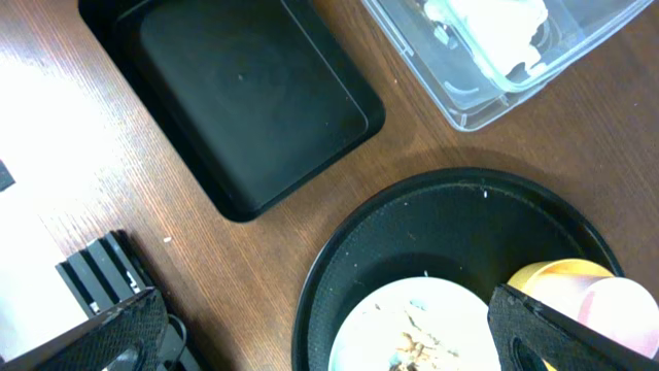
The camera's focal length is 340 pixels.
Getting the black rectangular tray at [259, 98] to the shallow black tray at [460, 225] means moving it which way on screen, right or left?
Right
When the shallow black tray at [460, 225] is moved to the black rectangular tray at [259, 98], is the motion up or down in the image?
Up
